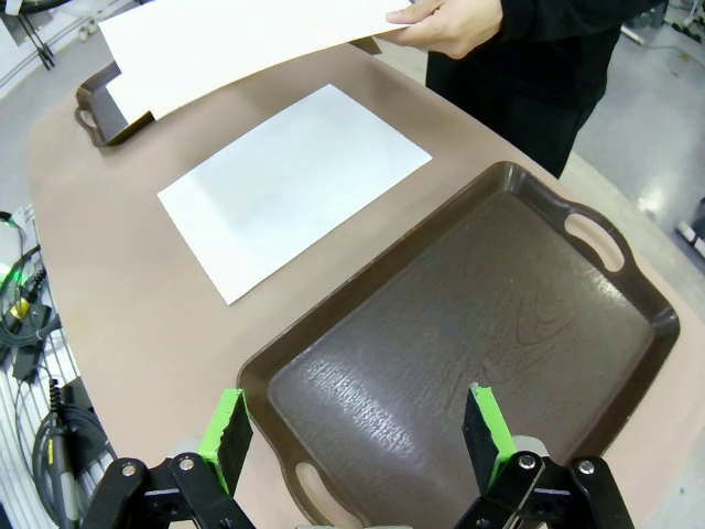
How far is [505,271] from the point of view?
15.12 inches

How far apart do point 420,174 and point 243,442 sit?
15.52 inches

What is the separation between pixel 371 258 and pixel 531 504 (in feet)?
1.140

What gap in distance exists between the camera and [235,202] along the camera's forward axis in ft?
1.631

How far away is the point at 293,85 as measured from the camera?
582mm

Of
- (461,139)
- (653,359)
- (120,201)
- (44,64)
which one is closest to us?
(653,359)

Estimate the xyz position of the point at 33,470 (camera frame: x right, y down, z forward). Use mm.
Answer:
(-476, 293, 426)

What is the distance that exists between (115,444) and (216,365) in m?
0.167

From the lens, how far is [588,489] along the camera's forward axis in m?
0.073

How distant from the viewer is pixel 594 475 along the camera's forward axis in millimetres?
76

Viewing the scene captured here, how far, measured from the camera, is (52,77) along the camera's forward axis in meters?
2.378

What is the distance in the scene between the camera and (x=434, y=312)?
0.382 meters

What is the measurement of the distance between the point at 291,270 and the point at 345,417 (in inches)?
6.64

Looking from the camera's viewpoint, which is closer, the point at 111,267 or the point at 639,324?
the point at 639,324

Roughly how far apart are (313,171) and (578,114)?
459 millimetres

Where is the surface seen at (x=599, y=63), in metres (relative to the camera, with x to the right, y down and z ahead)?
(0.379, -0.320, 0.453)

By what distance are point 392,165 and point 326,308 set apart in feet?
0.650

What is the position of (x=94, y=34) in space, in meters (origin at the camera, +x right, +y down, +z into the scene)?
(-2.209, -2.136, 2.561)

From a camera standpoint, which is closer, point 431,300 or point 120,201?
point 431,300

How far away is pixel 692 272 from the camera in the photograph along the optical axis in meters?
1.134

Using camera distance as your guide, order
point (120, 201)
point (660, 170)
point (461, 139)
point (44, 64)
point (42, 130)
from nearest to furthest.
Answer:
1. point (461, 139)
2. point (120, 201)
3. point (42, 130)
4. point (660, 170)
5. point (44, 64)

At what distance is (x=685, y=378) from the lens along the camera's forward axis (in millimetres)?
289

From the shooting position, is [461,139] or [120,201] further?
[120,201]
